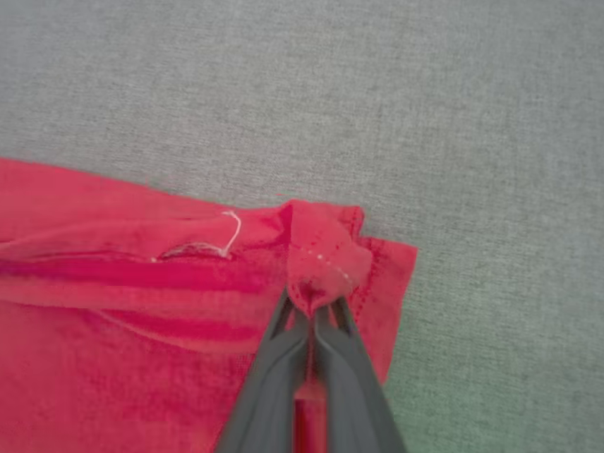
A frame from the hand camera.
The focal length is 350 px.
farther item, the point at (570, 393) vs the point at (382, 124): point at (382, 124)
distance from camera to the point at (5, 133) (centimetres): 17.6
the point at (197, 227) depth (centimetres): 14.0
depth order the point at (574, 432) vs the point at (478, 25) - farther: point at (478, 25)
the point at (361, 73) depth from viewpoint (centimetres): 16.9
